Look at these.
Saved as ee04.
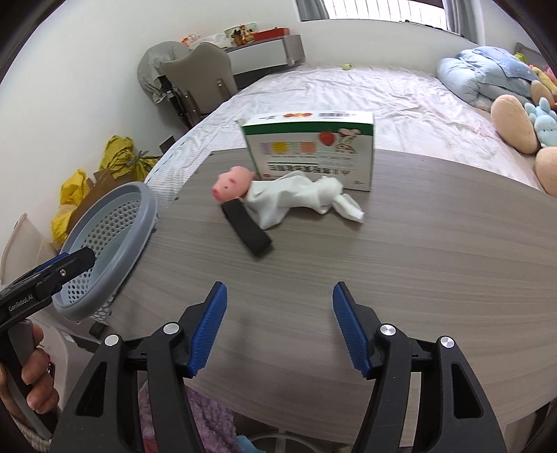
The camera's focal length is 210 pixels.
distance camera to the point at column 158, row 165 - 0.63 m
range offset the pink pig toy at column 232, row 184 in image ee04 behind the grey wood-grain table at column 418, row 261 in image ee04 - 0.07 m
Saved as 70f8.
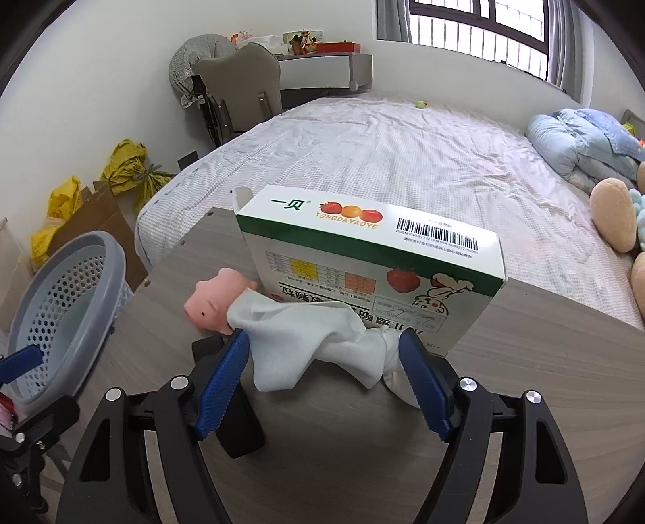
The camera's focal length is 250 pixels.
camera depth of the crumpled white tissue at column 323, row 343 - 0.11 m
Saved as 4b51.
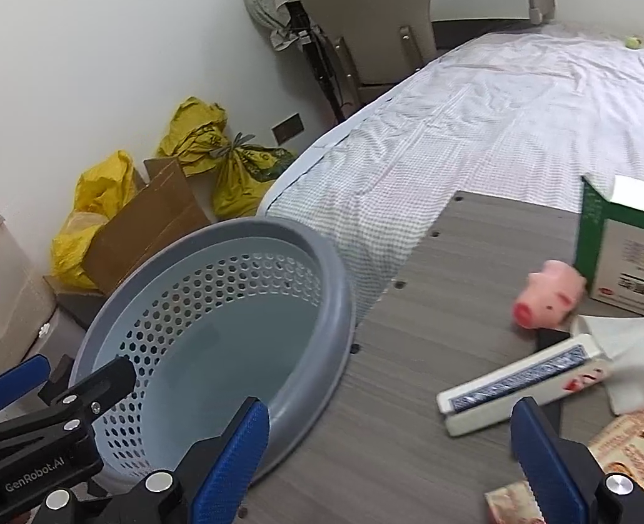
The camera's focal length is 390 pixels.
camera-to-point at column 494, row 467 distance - 0.16 m
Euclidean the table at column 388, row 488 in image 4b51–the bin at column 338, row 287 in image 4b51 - 0.13 m
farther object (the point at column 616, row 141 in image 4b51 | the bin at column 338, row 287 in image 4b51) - The point at column 616, row 141 in image 4b51
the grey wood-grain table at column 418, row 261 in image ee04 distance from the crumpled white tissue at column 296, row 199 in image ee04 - 0.12 m
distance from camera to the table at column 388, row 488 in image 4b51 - 0.17 m
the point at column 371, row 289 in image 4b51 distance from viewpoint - 0.50 m
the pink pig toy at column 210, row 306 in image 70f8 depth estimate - 0.14 m
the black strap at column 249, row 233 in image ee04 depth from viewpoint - 0.19 m
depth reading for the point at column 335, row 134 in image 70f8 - 0.64 m
